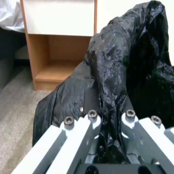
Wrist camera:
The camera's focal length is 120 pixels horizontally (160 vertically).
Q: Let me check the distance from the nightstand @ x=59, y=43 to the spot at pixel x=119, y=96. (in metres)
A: Close to 0.934 m.
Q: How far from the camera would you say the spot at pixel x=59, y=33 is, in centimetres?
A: That's 64.1 cm.
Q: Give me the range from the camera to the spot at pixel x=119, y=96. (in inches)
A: 4.2 in.
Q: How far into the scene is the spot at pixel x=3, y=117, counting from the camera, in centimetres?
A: It's about 59.2 cm away.
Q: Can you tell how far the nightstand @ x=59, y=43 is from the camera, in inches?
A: 37.9 in from the camera.
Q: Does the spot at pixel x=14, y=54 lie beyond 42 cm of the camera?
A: yes
